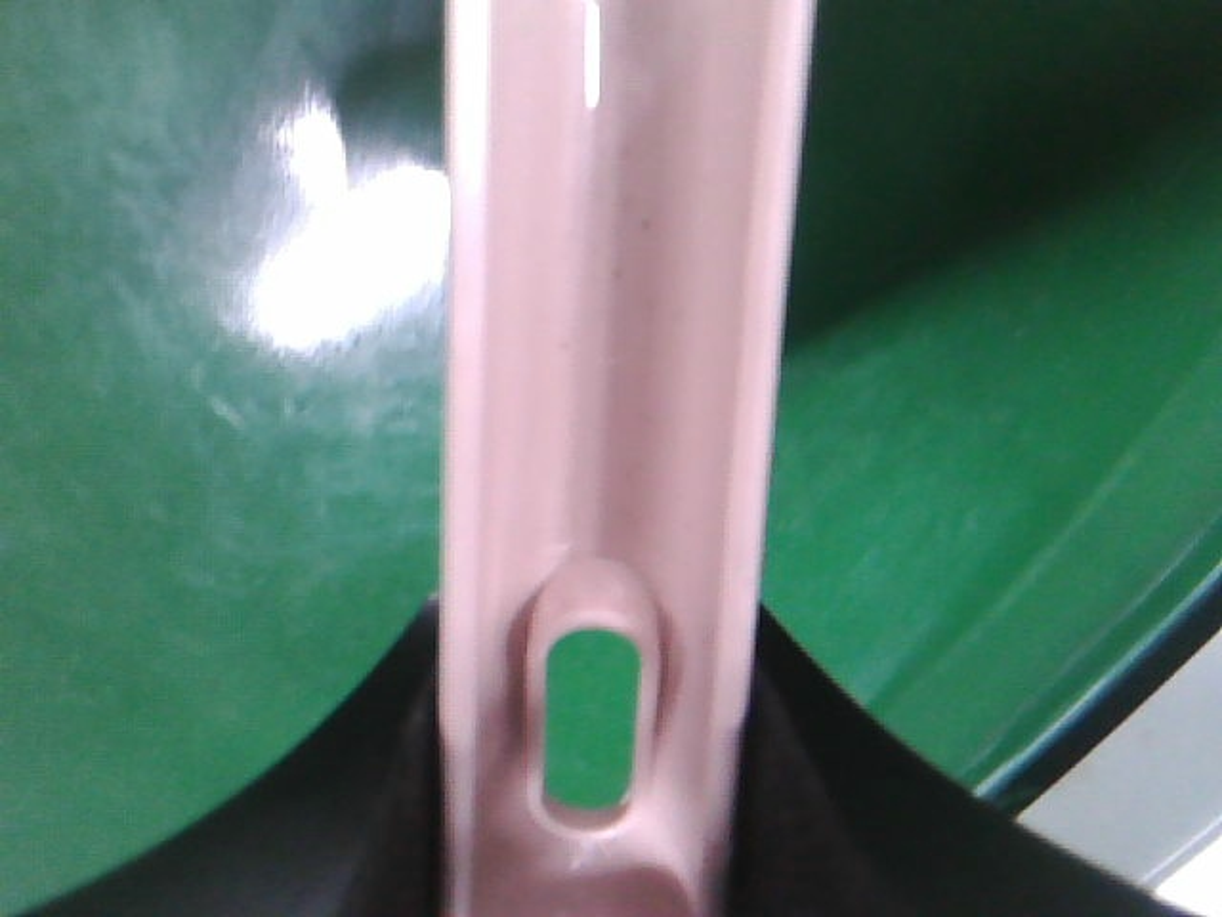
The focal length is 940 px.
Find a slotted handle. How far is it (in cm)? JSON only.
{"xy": [602, 480], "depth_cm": 11.1}
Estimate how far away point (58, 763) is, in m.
0.234
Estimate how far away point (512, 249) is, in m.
0.097
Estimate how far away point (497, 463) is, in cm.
10.1
